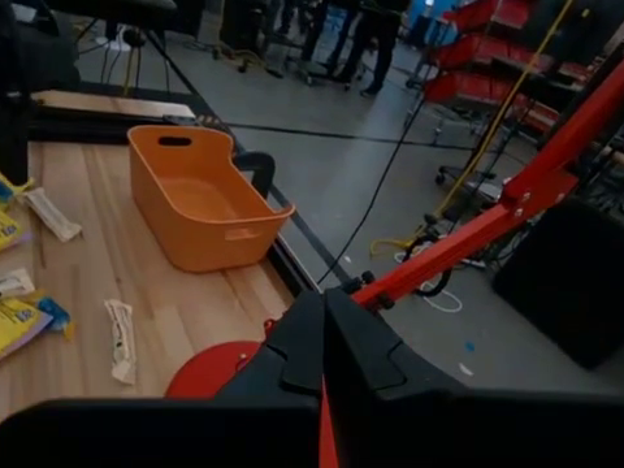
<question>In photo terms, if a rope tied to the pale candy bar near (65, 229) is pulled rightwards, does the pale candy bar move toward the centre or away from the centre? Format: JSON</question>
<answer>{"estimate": "toward the centre"}</answer>
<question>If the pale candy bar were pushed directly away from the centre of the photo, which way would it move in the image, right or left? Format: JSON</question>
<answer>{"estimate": "left"}</answer>
